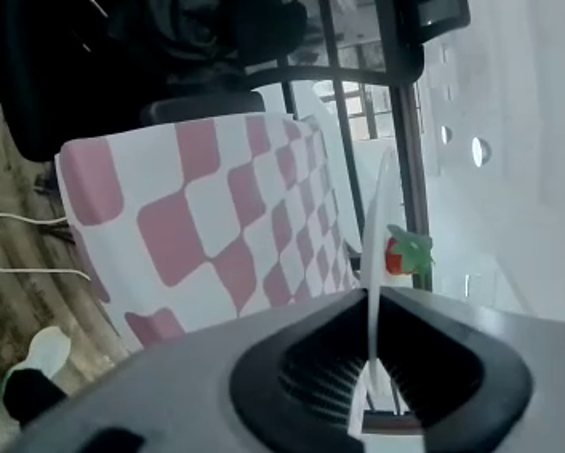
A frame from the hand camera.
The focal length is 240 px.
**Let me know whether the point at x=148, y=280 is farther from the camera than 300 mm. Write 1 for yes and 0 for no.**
0

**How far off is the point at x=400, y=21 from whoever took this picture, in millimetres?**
406 mm.

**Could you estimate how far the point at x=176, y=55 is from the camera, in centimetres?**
43.6 cm.

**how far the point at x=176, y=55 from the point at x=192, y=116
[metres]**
0.273 m.

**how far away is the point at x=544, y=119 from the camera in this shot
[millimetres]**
2080 mm.

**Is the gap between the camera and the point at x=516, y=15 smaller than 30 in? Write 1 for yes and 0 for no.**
0

